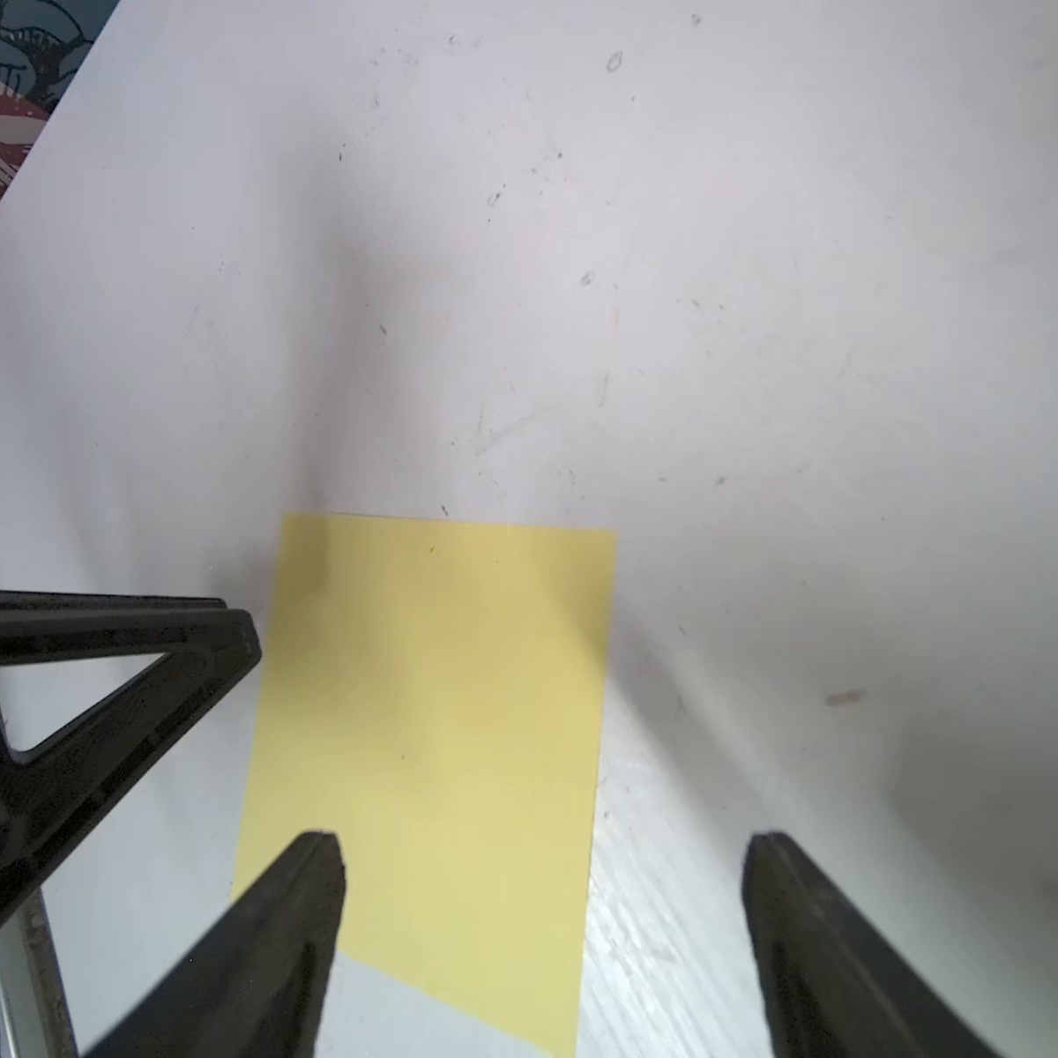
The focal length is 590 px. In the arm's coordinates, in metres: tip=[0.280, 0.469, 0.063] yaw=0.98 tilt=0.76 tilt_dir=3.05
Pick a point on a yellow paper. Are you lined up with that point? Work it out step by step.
Yellow paper: pixel (432, 685)
Spot straight below the gripper: (631, 791)
Gap right in the image: about -0.057 m
Gap up in the image: about 0.021 m
Image right, in the arm's axes = (cos(yaw), sin(yaw)) = (cos(0.98), sin(0.98)) = (0.557, 0.830)
Image up, in the arm's axes = (-sin(yaw), cos(yaw)) = (-0.830, 0.557)
Move = gap right * image right + gap up * image up = -0.057 * (0.557, 0.830) + 0.021 * (-0.830, 0.557) = (-0.049, -0.036) m
New position = tip + move = (0.280, 0.469) + (-0.049, -0.036) = (0.231, 0.433) m
Length of the move = sqrt((-0.049)^2 + (-0.036)^2) = 0.061 m
Lined up (within 0.02 m)? 0.061 >= 0.02, so no
